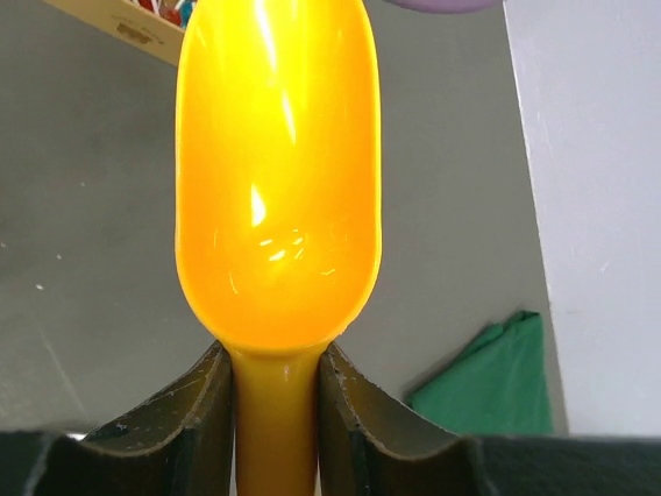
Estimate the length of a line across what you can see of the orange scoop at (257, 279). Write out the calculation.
Real size ≈ 5.4 cm
Opposite edges: (179, 279), (376, 279)
Size in pixels = 376 - 179 = 197 px
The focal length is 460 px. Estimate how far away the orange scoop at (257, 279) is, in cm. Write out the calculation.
Distance = focal length · real size / size in pixels = 460 · 5.4 / 197 = 12.6 cm
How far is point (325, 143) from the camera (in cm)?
13.0
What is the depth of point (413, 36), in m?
0.41
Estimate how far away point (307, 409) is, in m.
0.12
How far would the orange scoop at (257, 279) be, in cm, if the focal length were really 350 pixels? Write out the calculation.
Distance = focal length · real size / size in pixels = 350 · 5.4 / 197 = 9.6 cm
